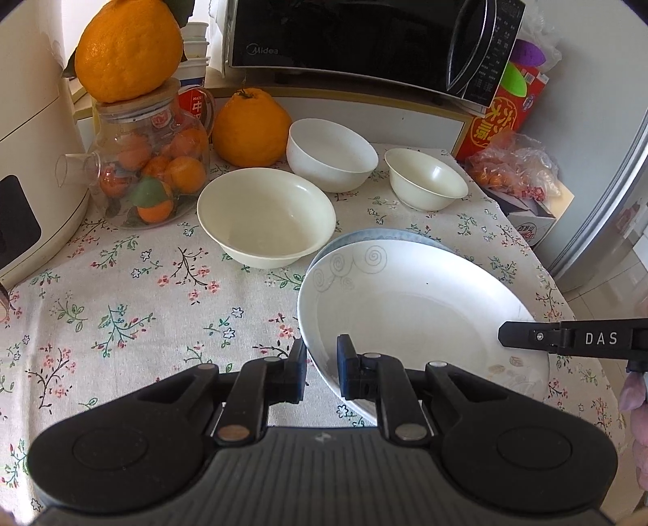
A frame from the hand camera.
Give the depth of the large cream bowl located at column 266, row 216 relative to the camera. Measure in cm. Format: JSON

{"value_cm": 28.8}

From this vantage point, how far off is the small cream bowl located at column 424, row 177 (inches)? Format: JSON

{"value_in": 15.3}

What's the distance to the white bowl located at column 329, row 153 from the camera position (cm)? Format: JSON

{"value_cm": 35.6}

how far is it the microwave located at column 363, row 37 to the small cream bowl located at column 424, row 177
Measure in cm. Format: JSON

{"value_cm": 21.7}

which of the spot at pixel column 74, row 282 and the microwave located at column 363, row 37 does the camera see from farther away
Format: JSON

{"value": "microwave located at column 363, row 37"}

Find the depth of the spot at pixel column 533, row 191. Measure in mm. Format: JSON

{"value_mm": 609}

